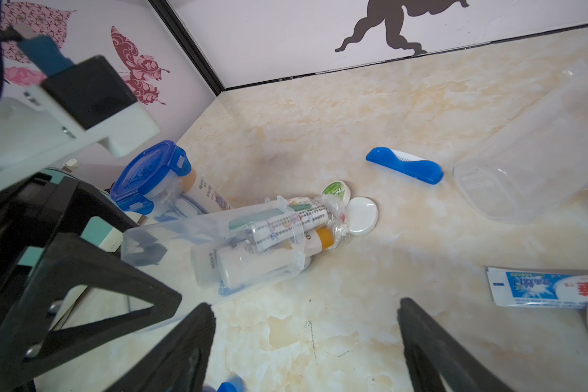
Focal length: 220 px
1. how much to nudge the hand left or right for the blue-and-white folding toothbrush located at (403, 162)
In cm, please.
right by 12.7
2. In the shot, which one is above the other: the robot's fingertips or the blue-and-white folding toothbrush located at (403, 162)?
the blue-and-white folding toothbrush located at (403, 162)
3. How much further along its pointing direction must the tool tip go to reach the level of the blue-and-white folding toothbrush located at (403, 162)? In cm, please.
21.2
